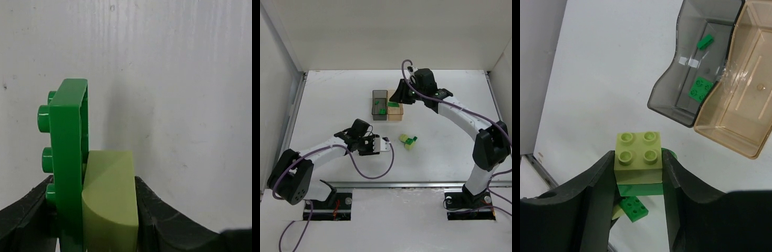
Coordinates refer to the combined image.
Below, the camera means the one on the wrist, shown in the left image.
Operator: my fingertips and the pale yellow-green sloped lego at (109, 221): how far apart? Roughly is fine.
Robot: Approx. 59 millimeters.
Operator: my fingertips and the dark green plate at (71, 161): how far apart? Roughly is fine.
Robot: Approx. 53 millimeters.
